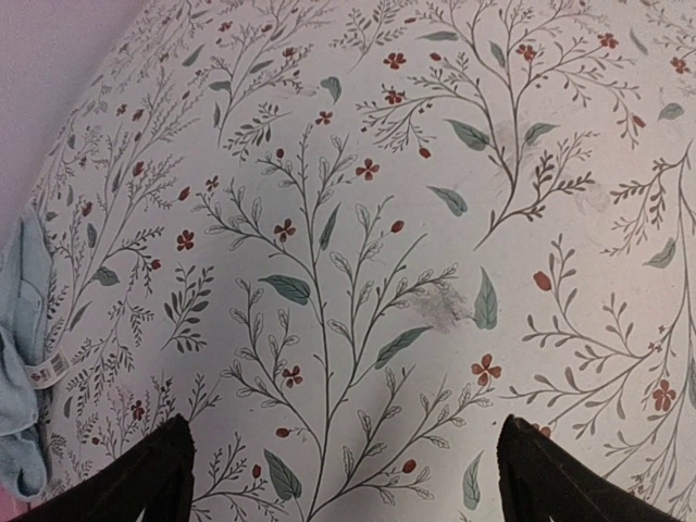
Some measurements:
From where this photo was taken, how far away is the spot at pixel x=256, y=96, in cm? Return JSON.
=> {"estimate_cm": 26.8}
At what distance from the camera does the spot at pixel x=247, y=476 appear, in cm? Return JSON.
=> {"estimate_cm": 18.7}
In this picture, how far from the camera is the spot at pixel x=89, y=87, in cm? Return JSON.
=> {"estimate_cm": 38.2}
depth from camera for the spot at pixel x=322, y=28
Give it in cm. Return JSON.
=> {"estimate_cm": 27.3}
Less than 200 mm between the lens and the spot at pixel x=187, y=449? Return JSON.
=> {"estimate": true}
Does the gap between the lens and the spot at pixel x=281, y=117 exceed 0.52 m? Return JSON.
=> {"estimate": false}
